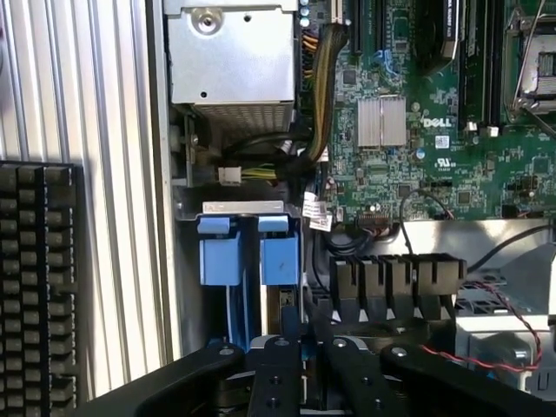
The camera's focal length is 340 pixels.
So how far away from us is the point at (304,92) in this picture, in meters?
0.305
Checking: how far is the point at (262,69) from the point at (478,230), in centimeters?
28.3
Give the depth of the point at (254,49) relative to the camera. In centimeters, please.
17.1
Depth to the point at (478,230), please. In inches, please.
13.4
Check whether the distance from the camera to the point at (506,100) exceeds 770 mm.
No
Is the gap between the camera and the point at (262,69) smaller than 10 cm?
No
